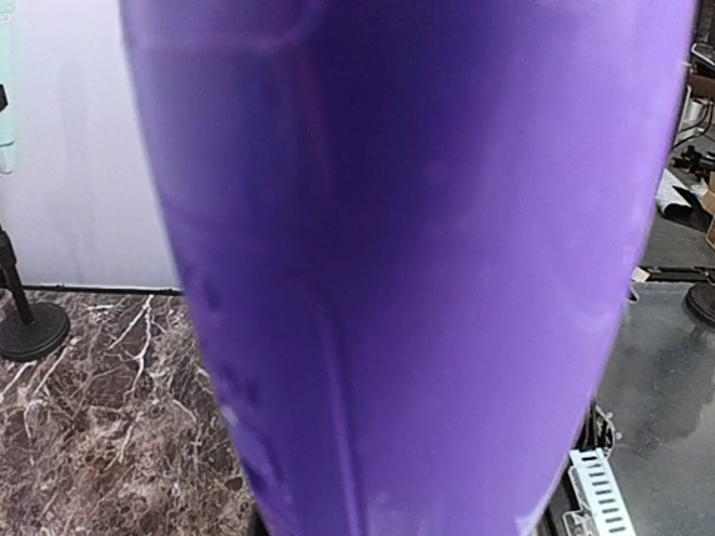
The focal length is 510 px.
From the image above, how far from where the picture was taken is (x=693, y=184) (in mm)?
2927

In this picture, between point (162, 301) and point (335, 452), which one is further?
point (162, 301)

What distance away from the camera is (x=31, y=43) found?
54.8 centimetres

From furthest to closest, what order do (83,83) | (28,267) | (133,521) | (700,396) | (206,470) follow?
(28,267), (83,83), (700,396), (206,470), (133,521)

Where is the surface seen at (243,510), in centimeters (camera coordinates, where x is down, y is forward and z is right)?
(21.2, 40.6, -10.2)

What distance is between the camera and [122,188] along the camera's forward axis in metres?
0.671

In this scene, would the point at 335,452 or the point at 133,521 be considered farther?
the point at 133,521

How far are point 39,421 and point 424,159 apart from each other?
57.8cm

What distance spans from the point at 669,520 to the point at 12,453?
2.178ft

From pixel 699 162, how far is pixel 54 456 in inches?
169.84

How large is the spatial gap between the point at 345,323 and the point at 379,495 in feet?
0.071

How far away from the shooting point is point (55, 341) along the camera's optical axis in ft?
1.837

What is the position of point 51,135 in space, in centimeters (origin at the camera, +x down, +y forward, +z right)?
(-18.9, 62.0, -43.8)

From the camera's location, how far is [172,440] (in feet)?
1.530

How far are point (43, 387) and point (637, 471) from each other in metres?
0.660

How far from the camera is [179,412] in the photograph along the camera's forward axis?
49.7cm

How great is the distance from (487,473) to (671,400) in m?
0.609

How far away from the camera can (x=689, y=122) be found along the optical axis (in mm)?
590

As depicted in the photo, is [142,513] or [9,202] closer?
[142,513]

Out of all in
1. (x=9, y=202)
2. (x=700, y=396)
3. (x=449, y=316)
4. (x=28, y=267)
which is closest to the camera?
(x=449, y=316)

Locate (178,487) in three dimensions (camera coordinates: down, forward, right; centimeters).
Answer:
(20.1, 42.0, -16.7)

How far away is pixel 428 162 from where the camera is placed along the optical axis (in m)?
0.039

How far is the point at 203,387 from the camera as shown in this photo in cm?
53.1
